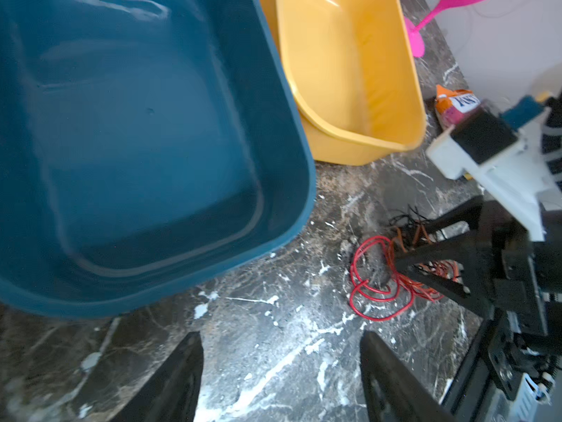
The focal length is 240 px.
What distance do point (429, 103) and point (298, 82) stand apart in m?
0.26

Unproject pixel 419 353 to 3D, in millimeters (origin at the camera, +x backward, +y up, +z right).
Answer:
(-251, -142, 148)

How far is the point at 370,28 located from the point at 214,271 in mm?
328

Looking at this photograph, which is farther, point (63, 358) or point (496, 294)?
point (496, 294)

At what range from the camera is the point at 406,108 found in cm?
24.8

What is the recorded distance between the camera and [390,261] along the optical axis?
0.26 metres

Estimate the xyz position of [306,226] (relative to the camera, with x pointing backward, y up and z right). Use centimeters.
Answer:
(-22.2, -1.4, 2.4)

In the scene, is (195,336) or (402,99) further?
(402,99)

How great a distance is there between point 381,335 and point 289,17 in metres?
0.34

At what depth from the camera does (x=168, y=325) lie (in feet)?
0.51

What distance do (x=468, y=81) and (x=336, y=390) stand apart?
62.5 cm

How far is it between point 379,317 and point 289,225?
16.2 cm

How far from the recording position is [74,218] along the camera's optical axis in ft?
0.47

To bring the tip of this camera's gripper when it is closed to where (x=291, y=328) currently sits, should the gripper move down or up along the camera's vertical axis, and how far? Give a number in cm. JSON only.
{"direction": "down", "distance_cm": 4.0}

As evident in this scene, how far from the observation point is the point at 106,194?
154 millimetres

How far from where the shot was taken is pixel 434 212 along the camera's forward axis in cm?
31.9

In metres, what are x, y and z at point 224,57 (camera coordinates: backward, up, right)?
(-0.207, 0.126, -0.049)

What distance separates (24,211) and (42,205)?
0.02 m

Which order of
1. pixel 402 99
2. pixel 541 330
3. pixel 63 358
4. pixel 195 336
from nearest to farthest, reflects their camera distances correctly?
1. pixel 195 336
2. pixel 63 358
3. pixel 541 330
4. pixel 402 99

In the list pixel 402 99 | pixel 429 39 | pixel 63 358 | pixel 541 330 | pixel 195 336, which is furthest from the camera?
pixel 429 39

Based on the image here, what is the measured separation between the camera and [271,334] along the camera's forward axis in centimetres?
18.6

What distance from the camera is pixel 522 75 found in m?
0.45

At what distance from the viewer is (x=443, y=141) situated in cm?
16.7

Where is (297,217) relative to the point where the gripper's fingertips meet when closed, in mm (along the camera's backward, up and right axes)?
(-49, 47, 10)

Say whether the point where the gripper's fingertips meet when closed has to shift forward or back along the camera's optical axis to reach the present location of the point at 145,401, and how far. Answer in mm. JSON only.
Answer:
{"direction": "back", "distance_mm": 31}

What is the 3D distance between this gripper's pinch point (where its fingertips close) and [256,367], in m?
0.10

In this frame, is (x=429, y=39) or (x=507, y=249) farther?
(x=429, y=39)
